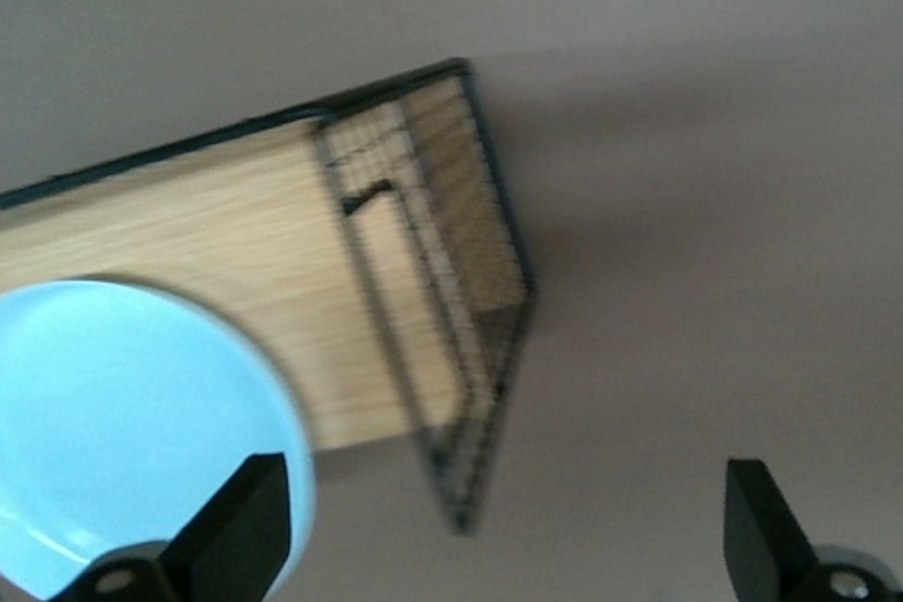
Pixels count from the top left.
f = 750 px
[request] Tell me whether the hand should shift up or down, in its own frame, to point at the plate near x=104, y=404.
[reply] Shift down.
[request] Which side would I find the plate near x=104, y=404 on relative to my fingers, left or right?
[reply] That's left.
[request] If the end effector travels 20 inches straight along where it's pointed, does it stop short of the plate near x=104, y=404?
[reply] no
